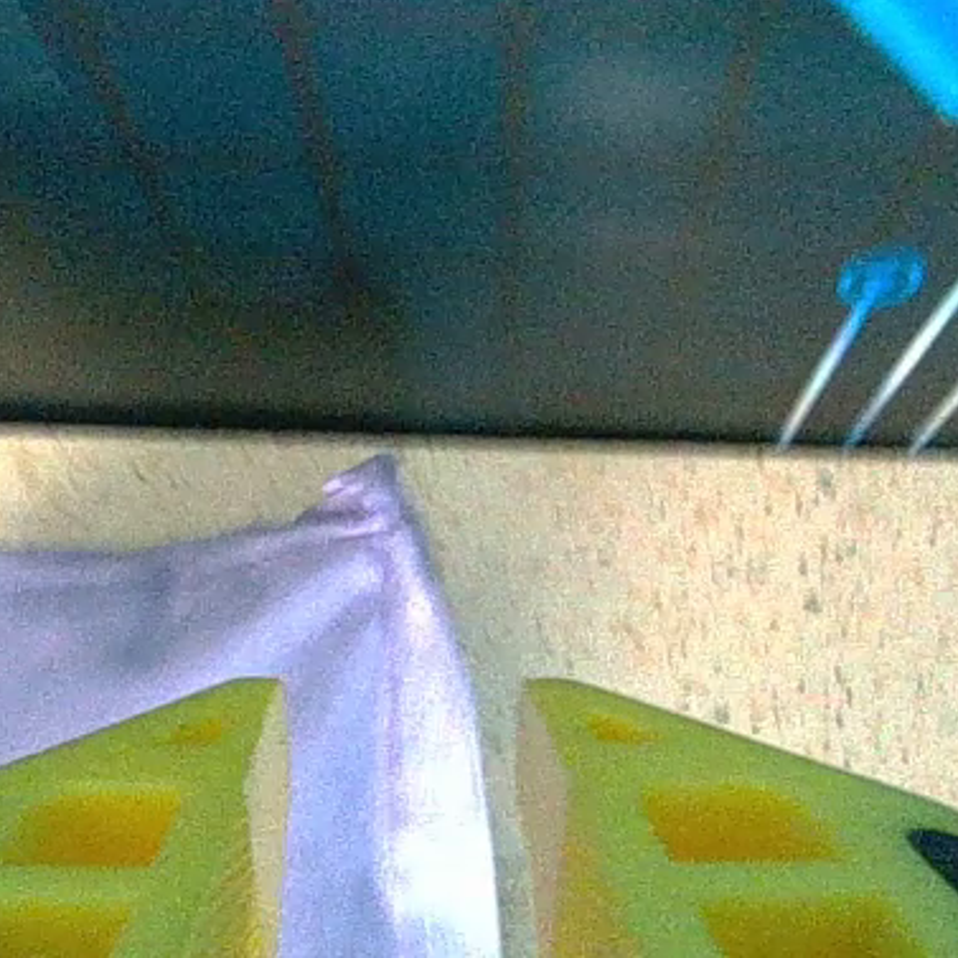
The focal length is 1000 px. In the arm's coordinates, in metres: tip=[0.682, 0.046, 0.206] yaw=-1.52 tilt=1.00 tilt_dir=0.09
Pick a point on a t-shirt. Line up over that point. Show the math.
T-shirt: pixel (77, 628)
Where the gripper would land: (451, 865)
Error right in the image ≈ -0.102 m
Error up in the image ≈ 0.060 m
Image right, in the arm's axes = (cos(yaw), sin(yaw)) = (cos(-1.52), sin(-1.52)) = (0.051, -0.999)
Image up, in the arm's axes = (-sin(yaw), cos(yaw)) = (0.999, 0.051)
Move = error right × image right + error up × image up = -0.102 × (0.051, -0.999) + 0.060 × (0.999, 0.051) = (0.055, 0.105) m
Goal = tip + move = (0.682, 0.046) + (0.055, 0.105) = (0.737, 0.151) m
Length of the move = √(0.055² + 0.105²) = 0.119 m
Lined up before the move (within 0.02 m)? 0.119 ≥ 0.02, so no
